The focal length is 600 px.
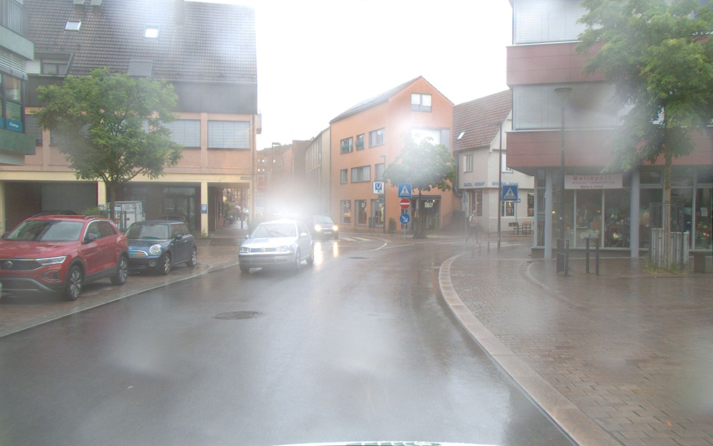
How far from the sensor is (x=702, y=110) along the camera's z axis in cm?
1418

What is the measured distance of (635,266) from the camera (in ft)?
58.0

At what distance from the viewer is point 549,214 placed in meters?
22.2

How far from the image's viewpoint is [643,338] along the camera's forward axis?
771 cm

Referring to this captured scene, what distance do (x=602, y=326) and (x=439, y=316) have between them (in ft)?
8.43

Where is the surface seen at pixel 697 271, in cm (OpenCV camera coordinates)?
(865, 129, 1544)

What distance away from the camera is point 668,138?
51.5 ft

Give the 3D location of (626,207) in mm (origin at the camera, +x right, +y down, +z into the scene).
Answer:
(9770, -399, 22170)

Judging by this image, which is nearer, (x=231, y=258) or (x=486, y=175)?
(x=231, y=258)

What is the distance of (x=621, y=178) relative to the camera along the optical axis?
2619cm

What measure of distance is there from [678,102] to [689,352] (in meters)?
9.10

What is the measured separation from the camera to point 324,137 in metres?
66.6

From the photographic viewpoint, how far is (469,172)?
50609 millimetres

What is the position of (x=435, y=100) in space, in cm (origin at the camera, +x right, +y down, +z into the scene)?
(615, -959, 5075)

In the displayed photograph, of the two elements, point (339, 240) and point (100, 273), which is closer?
point (100, 273)

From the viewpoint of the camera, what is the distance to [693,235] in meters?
21.4

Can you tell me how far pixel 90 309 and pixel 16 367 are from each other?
5.02 ft

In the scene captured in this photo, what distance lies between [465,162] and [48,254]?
43.2 m

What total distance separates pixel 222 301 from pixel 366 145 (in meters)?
43.3

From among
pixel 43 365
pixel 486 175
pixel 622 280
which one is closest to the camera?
pixel 43 365

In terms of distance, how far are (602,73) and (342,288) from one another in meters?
9.33

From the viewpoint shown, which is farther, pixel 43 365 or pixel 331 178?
pixel 331 178

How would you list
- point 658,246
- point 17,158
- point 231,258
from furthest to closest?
point 231,258 → point 17,158 → point 658,246
